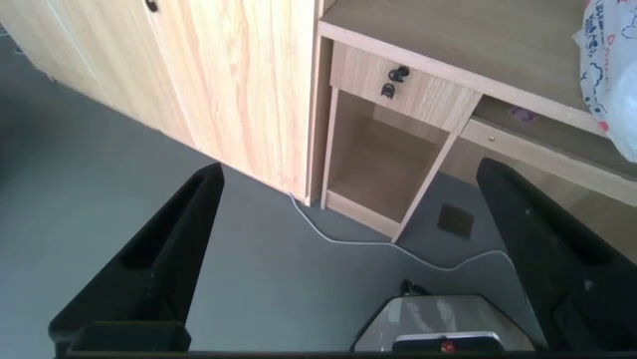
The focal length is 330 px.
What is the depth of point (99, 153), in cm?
122.3
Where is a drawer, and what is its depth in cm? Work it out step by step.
Location: (430, 99)
Opposite edges: (332, 63), (465, 112)
Apparent size = √((465 − 332)² + (112 − 63)²) = 142 px
Actual size ≈ 26.2 cm
Depth = focal length × actual size / apparent size = 330 × 26.2 / 142 = 60.9 cm
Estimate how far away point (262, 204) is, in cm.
112.7
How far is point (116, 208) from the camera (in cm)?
109.8
